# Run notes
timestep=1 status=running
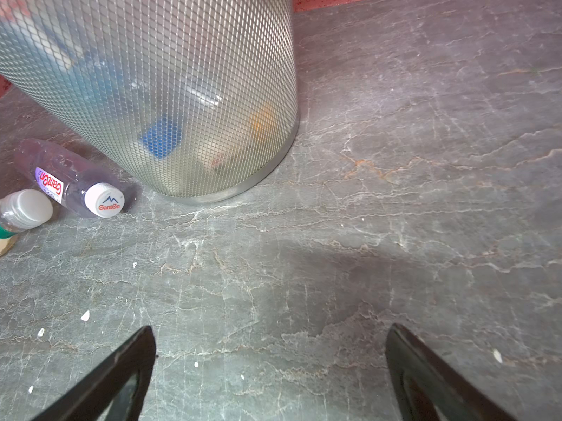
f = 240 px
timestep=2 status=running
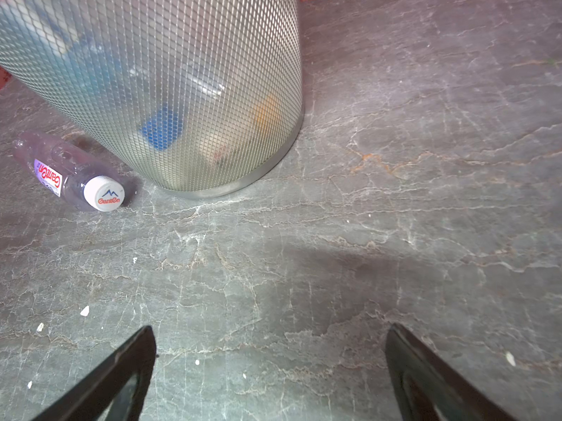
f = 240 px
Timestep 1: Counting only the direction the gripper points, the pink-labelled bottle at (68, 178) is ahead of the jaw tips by 17.3 cm.
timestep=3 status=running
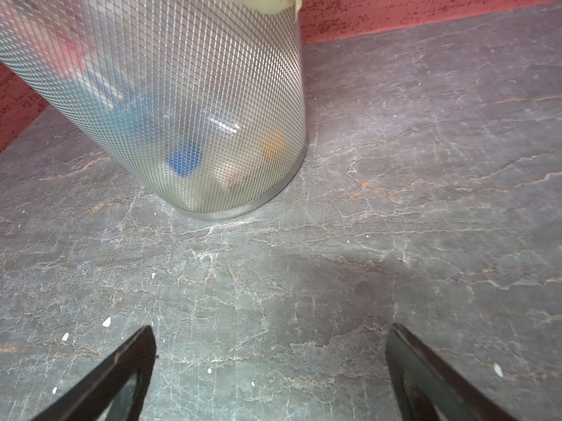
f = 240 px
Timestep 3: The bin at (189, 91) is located 14.6 cm from the end effector's fingertips.
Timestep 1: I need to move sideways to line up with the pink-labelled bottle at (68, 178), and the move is 20.4 cm to the left.
